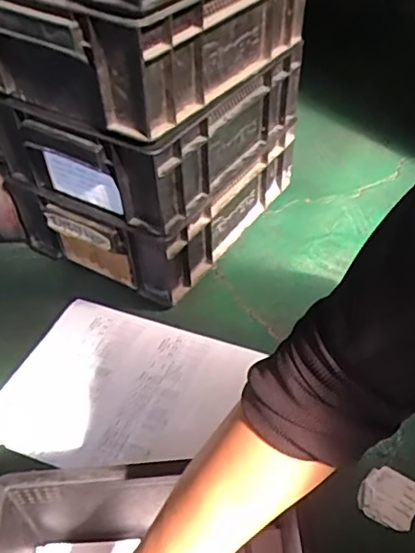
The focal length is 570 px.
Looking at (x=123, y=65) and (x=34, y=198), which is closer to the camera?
(x=123, y=65)

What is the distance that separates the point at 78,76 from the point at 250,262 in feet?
1.09

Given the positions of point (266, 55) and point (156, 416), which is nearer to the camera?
point (156, 416)

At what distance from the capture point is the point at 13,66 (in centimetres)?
62.0

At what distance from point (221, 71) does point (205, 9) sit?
8.7 cm

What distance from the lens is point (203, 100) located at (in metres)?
0.64

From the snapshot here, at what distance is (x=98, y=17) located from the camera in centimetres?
51.7

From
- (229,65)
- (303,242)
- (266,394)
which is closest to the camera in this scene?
(266,394)

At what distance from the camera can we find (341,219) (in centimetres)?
87.5

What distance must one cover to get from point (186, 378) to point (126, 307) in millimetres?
141

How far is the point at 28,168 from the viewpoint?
2.401 ft

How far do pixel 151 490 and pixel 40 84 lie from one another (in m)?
0.42

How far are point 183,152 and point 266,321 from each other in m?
0.23

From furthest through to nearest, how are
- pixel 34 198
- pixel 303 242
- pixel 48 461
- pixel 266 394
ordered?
1. pixel 303 242
2. pixel 34 198
3. pixel 48 461
4. pixel 266 394

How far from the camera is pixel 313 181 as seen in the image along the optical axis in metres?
0.96

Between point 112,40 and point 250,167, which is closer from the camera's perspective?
point 112,40

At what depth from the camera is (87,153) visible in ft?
2.06

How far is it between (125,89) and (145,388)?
31.3 centimetres

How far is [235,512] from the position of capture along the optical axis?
32.0cm

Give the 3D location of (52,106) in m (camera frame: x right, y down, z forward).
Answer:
(-0.158, -0.173, 0.635)

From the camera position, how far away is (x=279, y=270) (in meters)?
0.79

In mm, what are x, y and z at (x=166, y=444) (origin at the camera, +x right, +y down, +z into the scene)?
(-43, 177, 586)

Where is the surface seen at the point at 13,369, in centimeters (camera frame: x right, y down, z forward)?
(-22.1, 11.0, 67.0)
